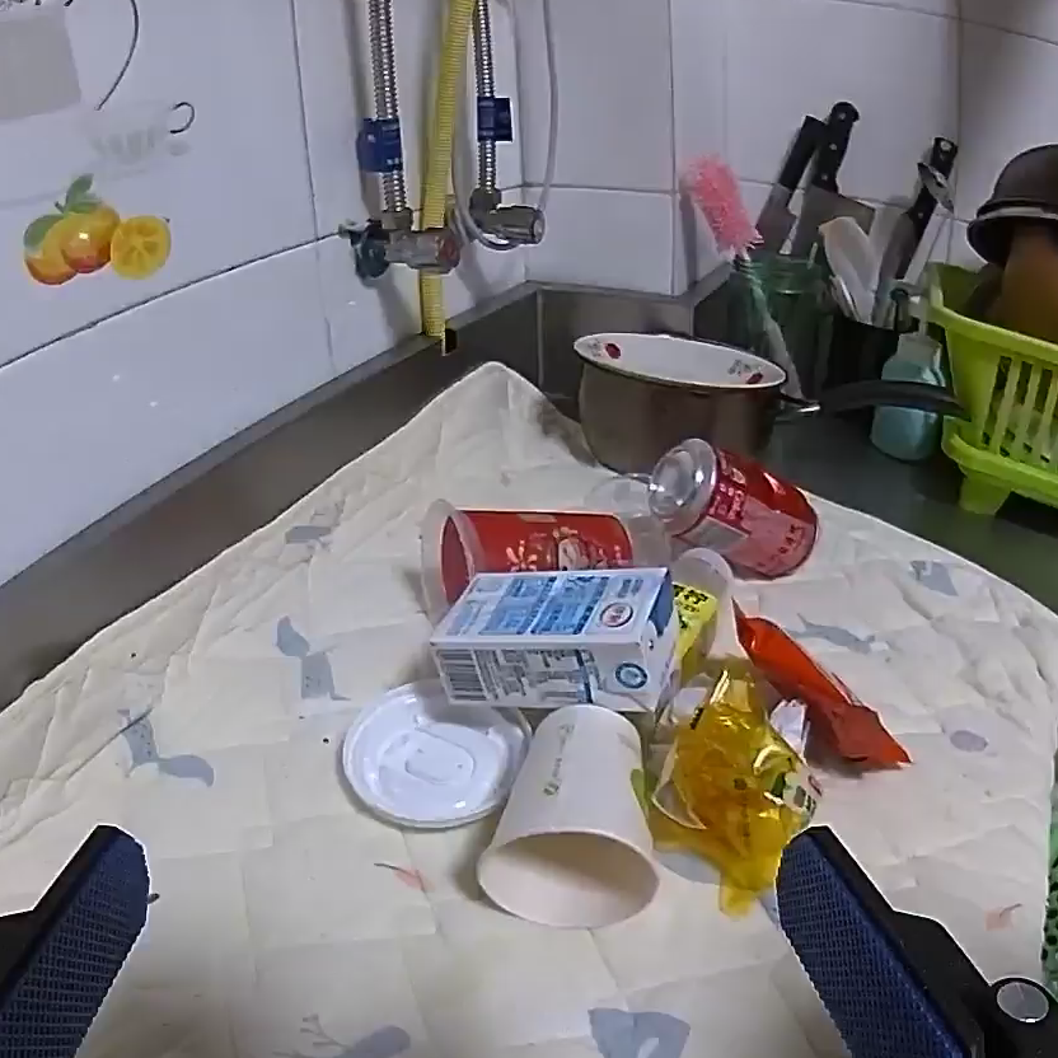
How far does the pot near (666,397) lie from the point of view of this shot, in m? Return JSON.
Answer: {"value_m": 0.583}
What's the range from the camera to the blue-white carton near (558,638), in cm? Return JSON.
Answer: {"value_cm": 35.1}
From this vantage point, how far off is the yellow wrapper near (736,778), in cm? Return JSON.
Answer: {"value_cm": 30.7}
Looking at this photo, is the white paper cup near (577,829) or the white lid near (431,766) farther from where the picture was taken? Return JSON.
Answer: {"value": "white lid"}
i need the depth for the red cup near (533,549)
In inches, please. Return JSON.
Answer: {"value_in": 17.6}
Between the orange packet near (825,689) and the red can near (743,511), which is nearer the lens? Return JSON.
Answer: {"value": "orange packet"}
